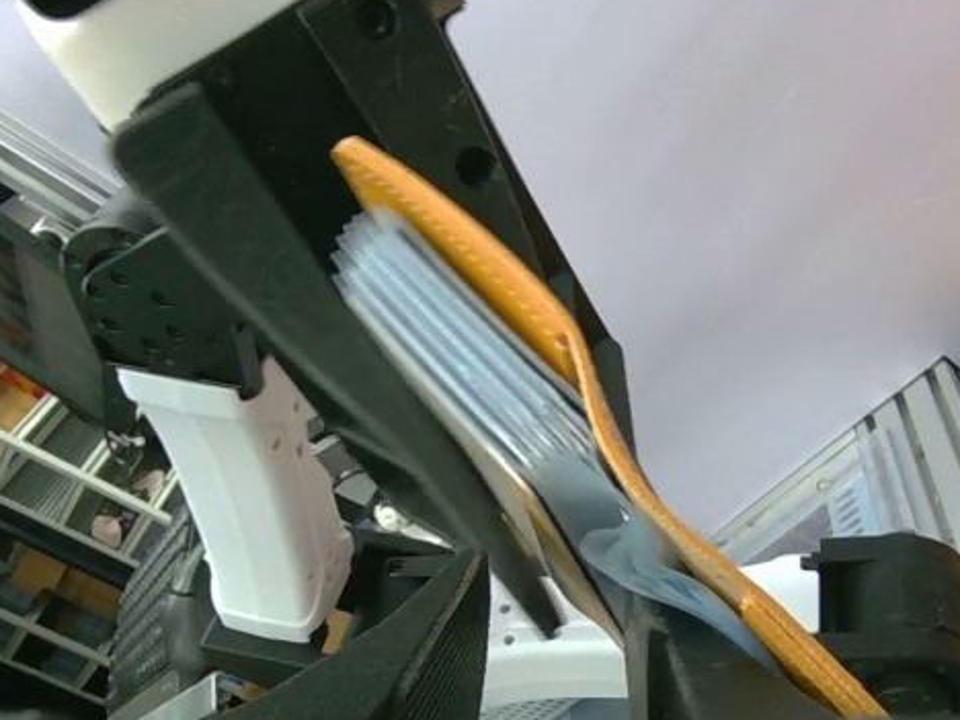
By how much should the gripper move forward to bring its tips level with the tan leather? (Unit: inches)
1.5

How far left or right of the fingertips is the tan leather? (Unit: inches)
1.1 to the left

